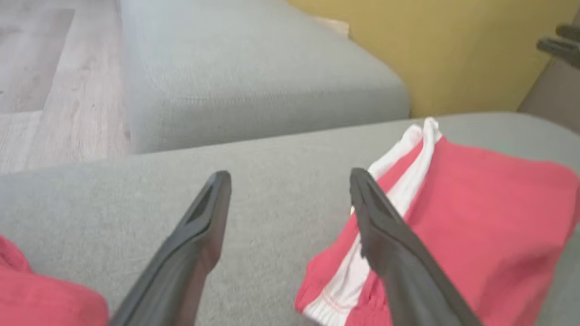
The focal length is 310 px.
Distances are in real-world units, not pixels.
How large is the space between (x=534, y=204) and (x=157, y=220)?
0.294 m

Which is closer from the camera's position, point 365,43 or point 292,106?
point 292,106

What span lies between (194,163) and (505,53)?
66.7 cm

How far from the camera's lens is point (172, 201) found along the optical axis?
0.250m

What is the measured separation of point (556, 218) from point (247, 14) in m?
0.757

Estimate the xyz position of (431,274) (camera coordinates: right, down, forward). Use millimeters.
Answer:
(30, 24, 66)

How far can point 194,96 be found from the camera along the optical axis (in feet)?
1.581

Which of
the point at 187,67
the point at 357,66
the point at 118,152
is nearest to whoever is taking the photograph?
the point at 187,67

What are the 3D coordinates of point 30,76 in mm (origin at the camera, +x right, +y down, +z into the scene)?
(-947, -315, 1080)

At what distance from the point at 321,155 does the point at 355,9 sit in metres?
0.705

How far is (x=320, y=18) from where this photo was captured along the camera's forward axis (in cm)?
102.2

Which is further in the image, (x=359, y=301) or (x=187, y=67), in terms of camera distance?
(x=187, y=67)

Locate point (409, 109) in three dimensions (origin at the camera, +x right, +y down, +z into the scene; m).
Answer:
(0.278, -0.124, 0.714)

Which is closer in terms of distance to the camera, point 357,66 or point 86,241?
point 86,241

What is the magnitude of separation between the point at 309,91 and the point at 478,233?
39.9cm

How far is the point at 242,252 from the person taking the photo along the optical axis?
21.6cm

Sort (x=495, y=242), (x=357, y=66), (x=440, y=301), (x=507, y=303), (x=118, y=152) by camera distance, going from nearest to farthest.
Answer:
(x=440, y=301)
(x=507, y=303)
(x=495, y=242)
(x=357, y=66)
(x=118, y=152)

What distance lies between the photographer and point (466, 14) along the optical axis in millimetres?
592

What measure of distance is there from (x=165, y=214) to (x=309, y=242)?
0.365ft

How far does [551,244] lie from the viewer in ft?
0.677

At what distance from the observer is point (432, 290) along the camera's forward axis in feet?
0.206

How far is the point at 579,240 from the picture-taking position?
277mm

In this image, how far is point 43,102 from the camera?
969 millimetres
